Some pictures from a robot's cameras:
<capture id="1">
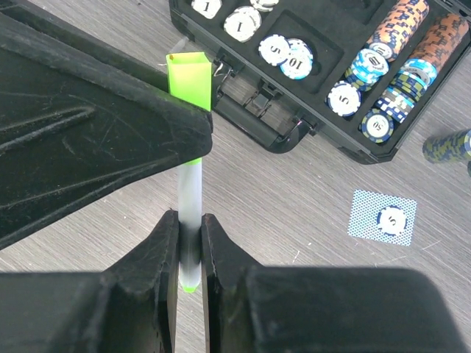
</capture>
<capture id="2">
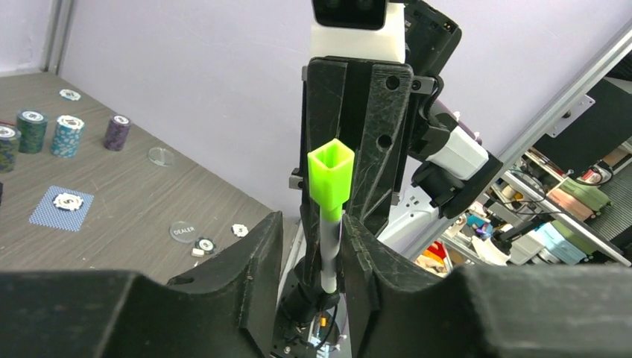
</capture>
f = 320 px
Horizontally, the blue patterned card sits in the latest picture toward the left.
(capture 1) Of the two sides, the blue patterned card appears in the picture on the right.
